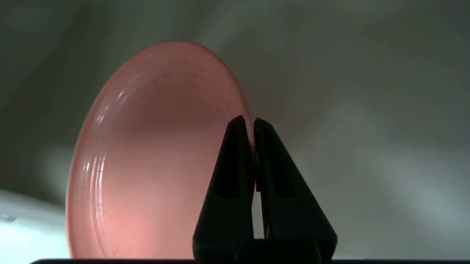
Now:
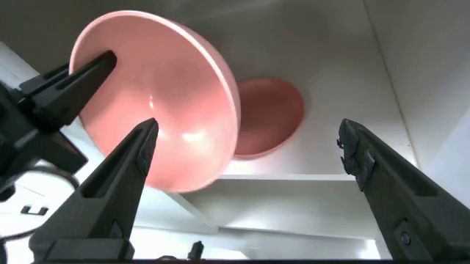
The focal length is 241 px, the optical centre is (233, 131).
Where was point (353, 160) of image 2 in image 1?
on the gripper
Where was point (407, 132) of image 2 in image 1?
out of view
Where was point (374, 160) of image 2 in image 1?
on the gripper
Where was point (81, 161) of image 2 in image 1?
out of view
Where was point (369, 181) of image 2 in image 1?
on the gripper
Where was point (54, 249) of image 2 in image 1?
on the gripper
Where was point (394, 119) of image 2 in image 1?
out of view
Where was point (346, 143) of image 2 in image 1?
on the gripper
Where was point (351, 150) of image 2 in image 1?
on the gripper
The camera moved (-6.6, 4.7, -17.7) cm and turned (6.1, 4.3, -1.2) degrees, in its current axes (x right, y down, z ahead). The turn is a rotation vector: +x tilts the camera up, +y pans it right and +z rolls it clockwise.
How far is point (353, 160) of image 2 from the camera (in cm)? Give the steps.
In image 1: it moves with the camera, so can't triangulate
Estimated depth ≈ 11.4 cm
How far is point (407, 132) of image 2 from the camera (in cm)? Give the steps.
In image 1: out of view, so can't triangulate
Estimated depth ≈ 32.9 cm
